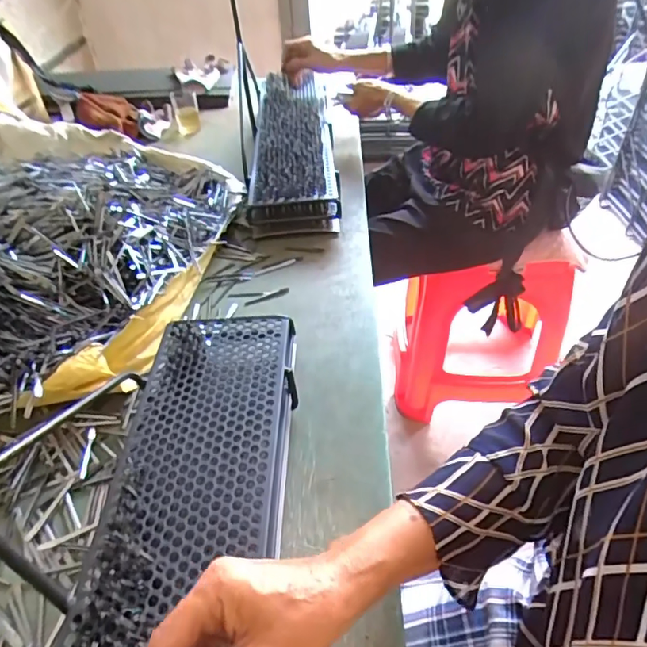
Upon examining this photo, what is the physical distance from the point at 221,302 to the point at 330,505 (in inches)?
14.01

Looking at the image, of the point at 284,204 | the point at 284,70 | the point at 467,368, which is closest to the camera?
the point at 284,204

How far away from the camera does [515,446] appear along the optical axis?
0.349 meters

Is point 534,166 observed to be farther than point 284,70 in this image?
No

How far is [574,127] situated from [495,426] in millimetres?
692

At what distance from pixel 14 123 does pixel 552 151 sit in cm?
106.7

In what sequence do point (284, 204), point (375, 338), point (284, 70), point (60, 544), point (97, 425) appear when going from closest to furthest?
point (60, 544) → point (97, 425) → point (375, 338) → point (284, 204) → point (284, 70)

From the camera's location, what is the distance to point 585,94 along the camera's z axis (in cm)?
80.1

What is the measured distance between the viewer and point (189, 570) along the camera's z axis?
0.383 m

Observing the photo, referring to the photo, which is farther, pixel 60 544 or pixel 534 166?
pixel 534 166

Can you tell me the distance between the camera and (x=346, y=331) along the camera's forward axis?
67.6 cm

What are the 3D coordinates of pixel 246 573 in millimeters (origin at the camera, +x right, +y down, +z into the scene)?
(-43, 139, 281)

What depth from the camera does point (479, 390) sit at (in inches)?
47.78

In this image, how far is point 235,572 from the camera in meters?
0.279

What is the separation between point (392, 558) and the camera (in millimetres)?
302

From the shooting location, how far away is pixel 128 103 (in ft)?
4.267

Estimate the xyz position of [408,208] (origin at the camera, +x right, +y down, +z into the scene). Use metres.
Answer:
(0.171, -0.229, 1.008)

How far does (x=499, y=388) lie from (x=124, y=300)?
0.904 meters

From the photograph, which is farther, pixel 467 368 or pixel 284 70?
pixel 467 368

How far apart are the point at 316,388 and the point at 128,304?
10.16 inches

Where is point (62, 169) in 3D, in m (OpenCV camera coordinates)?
(-0.438, -0.259, 0.845)

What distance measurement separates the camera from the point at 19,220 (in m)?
0.695

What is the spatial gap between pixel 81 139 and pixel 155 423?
84.6cm
